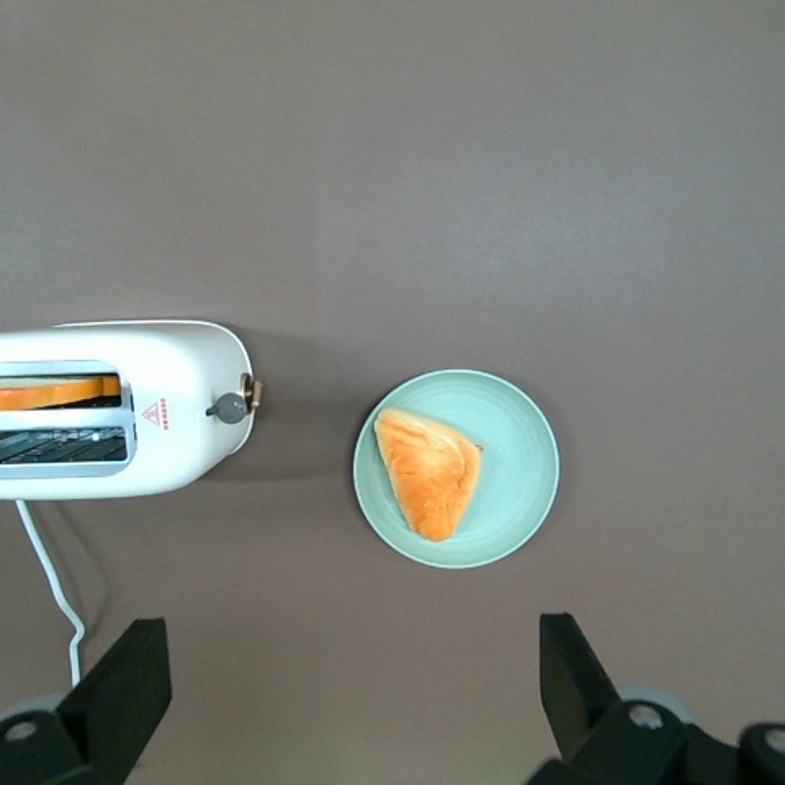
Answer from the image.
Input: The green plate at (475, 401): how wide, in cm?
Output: 20.0
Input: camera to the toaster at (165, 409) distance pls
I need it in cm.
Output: 46.7
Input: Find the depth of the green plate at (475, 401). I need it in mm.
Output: 617
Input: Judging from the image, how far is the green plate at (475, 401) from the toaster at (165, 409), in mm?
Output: 289
